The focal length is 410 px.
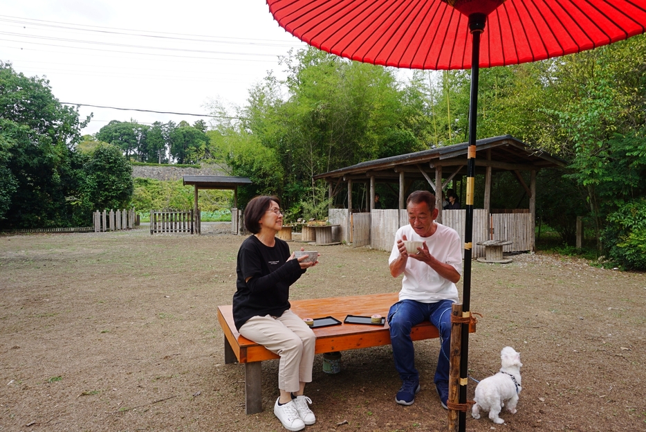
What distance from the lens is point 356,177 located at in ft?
50.7

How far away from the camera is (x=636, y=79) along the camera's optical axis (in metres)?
9.02

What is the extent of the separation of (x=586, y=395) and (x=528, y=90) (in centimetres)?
1059

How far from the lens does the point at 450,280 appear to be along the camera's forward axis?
2.86 meters

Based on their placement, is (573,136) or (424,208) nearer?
(424,208)

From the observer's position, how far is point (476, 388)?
2.58 meters

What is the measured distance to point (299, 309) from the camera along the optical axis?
135 inches

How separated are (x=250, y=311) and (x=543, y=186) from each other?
13.1 metres

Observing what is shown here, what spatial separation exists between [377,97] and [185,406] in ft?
50.6

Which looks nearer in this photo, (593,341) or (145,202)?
(593,341)

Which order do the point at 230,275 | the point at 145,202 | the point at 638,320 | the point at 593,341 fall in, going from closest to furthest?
the point at 593,341 → the point at 638,320 → the point at 230,275 → the point at 145,202

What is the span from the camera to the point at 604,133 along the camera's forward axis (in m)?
9.25

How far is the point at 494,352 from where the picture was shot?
372 cm

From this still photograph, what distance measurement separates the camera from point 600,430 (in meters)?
2.41

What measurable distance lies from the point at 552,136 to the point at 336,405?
996 cm

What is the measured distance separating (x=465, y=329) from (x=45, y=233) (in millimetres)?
20889

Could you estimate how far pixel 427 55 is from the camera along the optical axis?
2.14 metres

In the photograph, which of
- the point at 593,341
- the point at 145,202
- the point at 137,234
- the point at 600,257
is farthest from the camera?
the point at 145,202

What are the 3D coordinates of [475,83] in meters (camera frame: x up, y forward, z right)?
(0.53, 1.62, 0.61)

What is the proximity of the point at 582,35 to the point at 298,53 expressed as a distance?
17.9m

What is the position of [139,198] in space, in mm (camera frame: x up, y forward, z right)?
(1356, 31359, -14115)

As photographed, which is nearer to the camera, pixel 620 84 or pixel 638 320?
pixel 638 320

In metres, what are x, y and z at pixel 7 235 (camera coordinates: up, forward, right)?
(-0.81, 16.81, -13.01)
